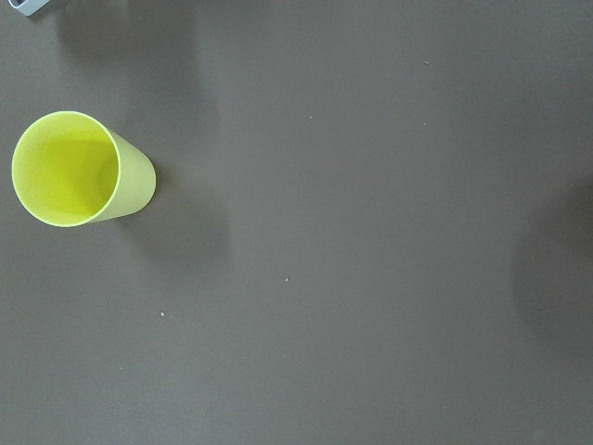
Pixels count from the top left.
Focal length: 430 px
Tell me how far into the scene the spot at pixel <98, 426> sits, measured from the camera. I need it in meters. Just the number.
0.362
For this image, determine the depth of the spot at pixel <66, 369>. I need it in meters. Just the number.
0.365
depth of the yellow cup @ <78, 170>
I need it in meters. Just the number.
0.336
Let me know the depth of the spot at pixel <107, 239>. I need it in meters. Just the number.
0.361
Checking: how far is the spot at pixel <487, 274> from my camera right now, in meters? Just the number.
0.337
